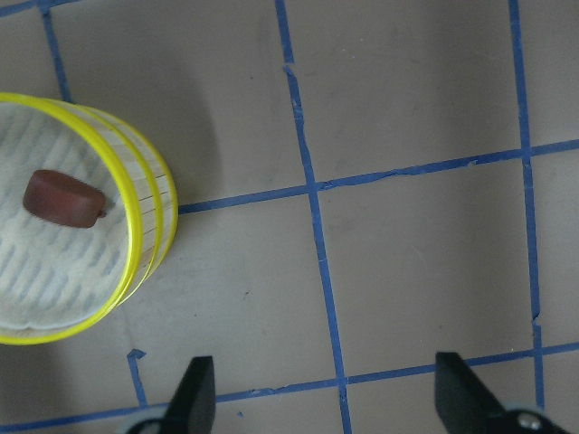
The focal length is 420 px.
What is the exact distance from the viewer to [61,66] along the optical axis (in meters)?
0.440

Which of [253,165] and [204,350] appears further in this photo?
[204,350]

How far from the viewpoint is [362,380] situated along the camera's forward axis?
1.645ft

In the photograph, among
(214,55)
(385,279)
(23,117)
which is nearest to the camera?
(23,117)

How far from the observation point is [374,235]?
47.1 cm

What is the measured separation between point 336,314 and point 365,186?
152mm

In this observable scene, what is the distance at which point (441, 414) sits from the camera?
0.144 m

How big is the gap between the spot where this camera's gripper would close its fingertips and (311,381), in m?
0.370

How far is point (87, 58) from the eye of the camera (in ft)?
1.439

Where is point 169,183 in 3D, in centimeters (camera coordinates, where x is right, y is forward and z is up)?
(-13.3, 44.4, 3.3)

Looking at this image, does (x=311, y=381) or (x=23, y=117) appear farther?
(x=311, y=381)

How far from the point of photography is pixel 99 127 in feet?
1.170

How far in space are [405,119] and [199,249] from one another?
0.269 m

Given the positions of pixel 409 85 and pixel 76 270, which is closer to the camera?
pixel 76 270

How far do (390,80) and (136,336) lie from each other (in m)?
0.410

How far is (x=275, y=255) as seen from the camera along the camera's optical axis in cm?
47.5

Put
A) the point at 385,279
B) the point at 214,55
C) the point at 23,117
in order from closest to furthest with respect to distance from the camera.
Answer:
1. the point at 23,117
2. the point at 214,55
3. the point at 385,279

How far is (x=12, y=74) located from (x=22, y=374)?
350 mm

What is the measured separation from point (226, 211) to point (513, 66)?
0.344 metres

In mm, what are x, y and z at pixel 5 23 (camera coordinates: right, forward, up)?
(-302, 433, 200)

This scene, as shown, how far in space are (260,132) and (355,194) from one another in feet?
0.411

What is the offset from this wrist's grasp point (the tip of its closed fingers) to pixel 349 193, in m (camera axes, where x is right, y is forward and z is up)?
(0.050, 0.303, 0.083)

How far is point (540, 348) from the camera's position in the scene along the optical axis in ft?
1.618

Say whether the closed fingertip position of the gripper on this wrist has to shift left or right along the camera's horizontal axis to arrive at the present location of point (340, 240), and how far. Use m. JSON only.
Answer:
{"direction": "right", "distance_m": 0.041}

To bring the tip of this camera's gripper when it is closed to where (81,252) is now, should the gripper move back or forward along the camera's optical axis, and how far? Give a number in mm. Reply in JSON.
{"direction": "forward", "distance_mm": 228}

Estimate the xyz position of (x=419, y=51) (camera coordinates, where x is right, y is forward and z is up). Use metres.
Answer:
(0.130, 0.437, 0.171)

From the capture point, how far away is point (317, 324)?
19.27 inches
